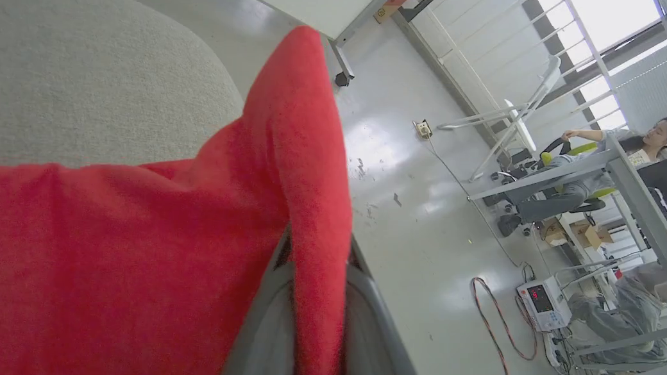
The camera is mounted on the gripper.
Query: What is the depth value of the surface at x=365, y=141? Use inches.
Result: Estimated at 55.4 inches.
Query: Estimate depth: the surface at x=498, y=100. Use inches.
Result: I'd say 131.7 inches.
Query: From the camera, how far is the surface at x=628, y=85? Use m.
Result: Its depth is about 3.090 meters.
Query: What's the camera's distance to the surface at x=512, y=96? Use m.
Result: Roughly 3.310 meters.
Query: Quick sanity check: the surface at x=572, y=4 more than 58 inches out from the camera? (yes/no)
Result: yes
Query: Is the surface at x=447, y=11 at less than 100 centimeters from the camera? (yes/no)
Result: no
